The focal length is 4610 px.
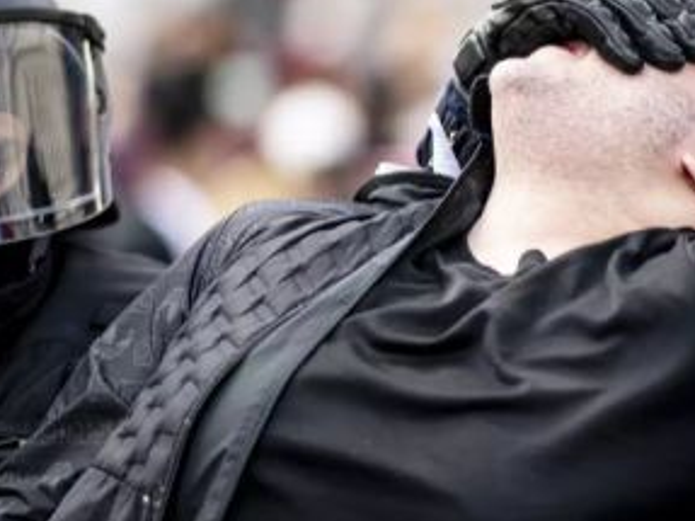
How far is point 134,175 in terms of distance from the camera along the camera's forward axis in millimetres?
17465

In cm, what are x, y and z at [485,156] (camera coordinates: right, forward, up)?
(18, 610, 14)

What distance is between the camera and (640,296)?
5.41 metres

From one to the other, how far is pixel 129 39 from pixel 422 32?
10.9m

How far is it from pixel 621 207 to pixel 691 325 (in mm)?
503

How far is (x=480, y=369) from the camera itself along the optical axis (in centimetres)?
546

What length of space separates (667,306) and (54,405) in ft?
4.12

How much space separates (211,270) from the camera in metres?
6.14

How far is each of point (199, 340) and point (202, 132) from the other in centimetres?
1157

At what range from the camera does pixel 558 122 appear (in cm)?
590

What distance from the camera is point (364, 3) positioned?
26148mm

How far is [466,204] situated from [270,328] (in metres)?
0.41

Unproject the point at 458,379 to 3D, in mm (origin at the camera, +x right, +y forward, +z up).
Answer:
(132, 5450, -140)

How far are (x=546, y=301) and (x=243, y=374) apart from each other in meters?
0.38

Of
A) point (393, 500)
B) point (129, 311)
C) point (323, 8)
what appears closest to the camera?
point (393, 500)

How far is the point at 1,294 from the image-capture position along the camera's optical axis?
712 centimetres

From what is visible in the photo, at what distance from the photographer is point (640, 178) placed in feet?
19.3

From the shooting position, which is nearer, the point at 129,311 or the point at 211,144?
the point at 129,311

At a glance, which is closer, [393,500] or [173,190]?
[393,500]

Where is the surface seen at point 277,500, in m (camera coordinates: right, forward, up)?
(-0.08, 5.46, -0.28)

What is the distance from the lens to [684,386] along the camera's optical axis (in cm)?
532

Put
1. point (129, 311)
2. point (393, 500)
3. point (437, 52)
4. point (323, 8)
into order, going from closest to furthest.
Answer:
1. point (393, 500)
2. point (129, 311)
3. point (437, 52)
4. point (323, 8)
